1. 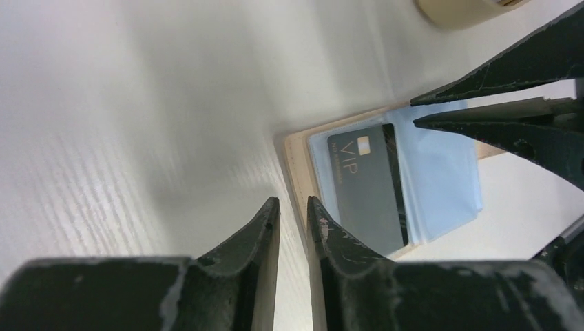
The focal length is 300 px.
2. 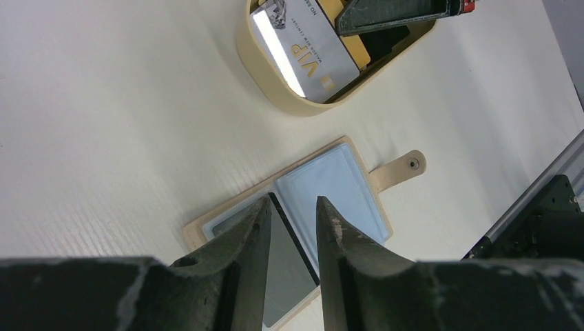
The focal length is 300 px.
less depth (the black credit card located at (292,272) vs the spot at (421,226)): the black credit card located at (292,272)
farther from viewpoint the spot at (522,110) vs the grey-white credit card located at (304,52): the spot at (522,110)
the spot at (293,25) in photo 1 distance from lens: 174 millimeters
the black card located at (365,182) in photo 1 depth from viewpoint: 189 millimeters
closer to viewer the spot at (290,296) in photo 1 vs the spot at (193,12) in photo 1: the spot at (193,12) in photo 1
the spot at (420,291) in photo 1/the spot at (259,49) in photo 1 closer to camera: the spot at (420,291) in photo 1
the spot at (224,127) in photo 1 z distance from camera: 159 millimeters
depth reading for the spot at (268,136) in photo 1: 169 millimeters
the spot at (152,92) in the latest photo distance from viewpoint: 206 millimeters
